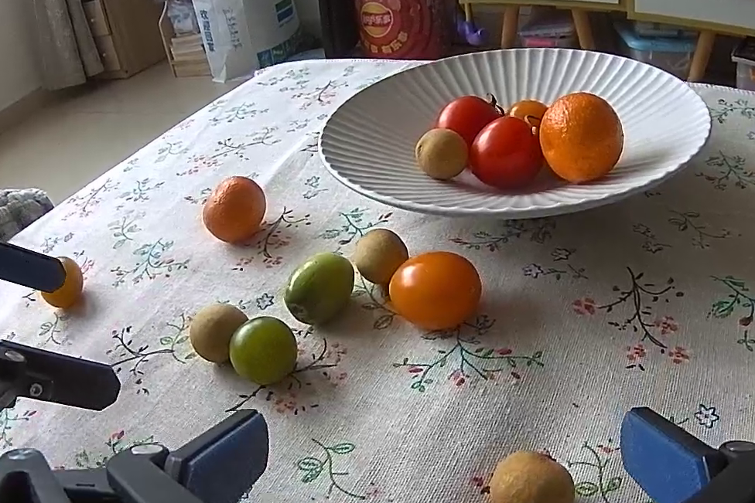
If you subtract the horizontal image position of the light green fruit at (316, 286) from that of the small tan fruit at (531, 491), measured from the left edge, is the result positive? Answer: yes
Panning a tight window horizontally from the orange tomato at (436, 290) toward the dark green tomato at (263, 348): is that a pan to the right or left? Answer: left
